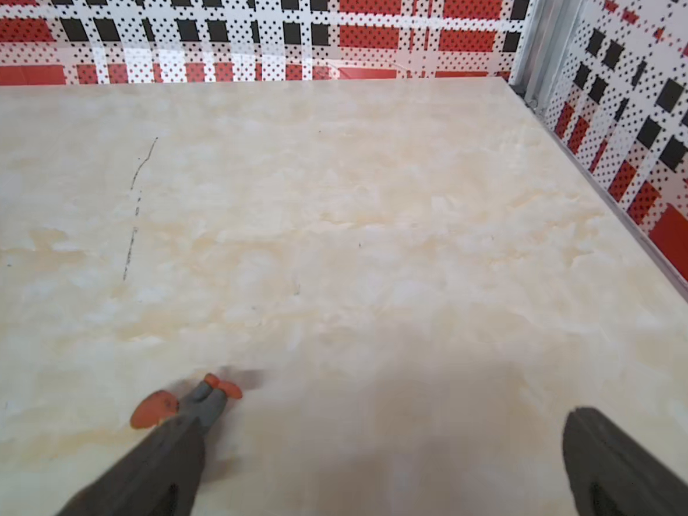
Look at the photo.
(1) Is point x=505, y=267 more in the foreground than point x=653, y=28?
Solution: Yes
(2) At what distance from the camera does point x=592, y=22 appear?
Solution: 36.9cm
(3) In this photo, does point x=36, y=381 lie less than 12cm from the point the shot was taken from?
Solution: No
(4) How far into the scene is point x=469, y=214, counting from the camera?
Solution: 29.6cm
(5) What is the depth value of point x=323, y=114?
Solution: 39.4cm
(6) How far apart, point to point, are point x=505, y=267 and point x=469, y=214?
Solution: 5.3cm
